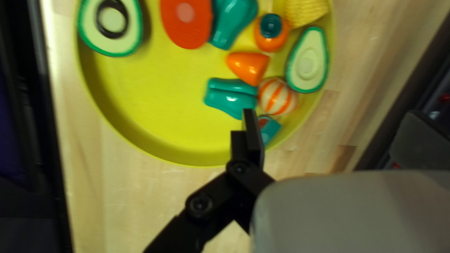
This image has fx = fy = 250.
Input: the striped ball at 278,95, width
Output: Approximately 4.4 centimetres.
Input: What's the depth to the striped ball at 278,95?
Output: Approximately 26.9 centimetres.
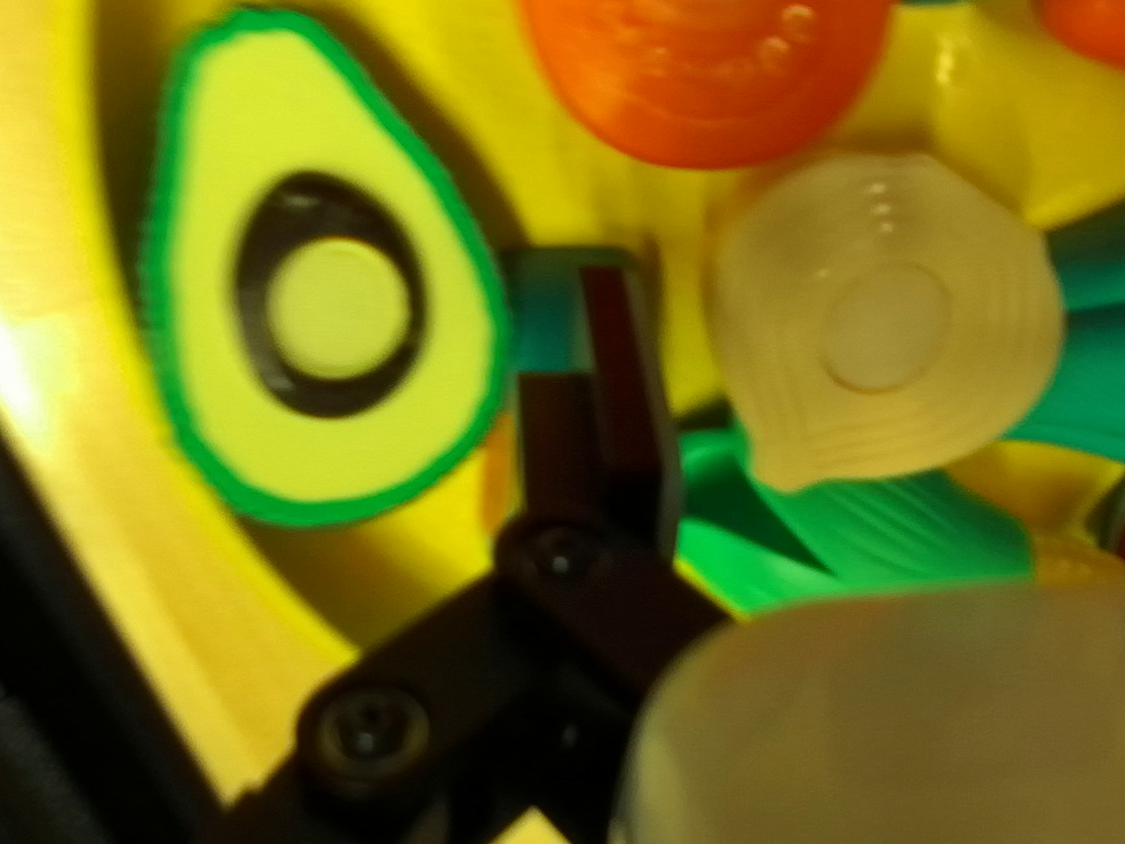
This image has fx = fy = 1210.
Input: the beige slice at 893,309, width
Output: Approximately 4.8 centimetres.
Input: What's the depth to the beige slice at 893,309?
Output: Approximately 16.7 centimetres.
